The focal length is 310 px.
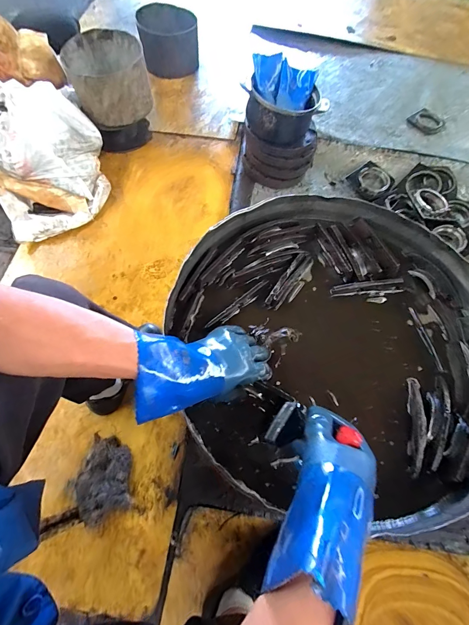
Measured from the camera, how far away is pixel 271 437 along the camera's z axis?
455 millimetres

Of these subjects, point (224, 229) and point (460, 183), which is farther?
point (460, 183)

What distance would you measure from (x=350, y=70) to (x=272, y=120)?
3.348ft

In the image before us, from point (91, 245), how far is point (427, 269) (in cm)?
101.3

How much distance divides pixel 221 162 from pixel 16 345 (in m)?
1.177

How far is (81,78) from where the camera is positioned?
3.364 feet

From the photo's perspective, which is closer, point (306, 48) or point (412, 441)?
point (412, 441)

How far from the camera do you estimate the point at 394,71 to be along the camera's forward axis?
5.266 feet

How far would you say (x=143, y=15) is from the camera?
1.381m

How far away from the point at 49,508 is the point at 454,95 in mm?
2255

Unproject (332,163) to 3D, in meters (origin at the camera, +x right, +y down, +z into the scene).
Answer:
(0.399, -0.605, 1.264)

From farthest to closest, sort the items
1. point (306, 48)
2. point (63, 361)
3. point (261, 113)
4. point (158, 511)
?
point (306, 48)
point (261, 113)
point (158, 511)
point (63, 361)

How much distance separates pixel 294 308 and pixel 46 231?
3.034 ft

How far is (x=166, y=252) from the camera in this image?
109.6 cm

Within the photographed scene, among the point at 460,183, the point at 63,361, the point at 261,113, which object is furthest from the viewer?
the point at 460,183

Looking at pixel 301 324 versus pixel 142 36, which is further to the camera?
pixel 142 36

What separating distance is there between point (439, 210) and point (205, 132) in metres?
0.984

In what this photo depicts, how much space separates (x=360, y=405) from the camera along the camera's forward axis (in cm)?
52.0

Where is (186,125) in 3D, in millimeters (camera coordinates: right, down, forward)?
(-215, -836, 1385)

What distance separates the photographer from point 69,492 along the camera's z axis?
0.744 metres

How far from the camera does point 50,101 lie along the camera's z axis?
1068 mm

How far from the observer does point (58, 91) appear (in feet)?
3.639

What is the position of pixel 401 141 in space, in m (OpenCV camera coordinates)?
(0.728, -0.749, 1.356)
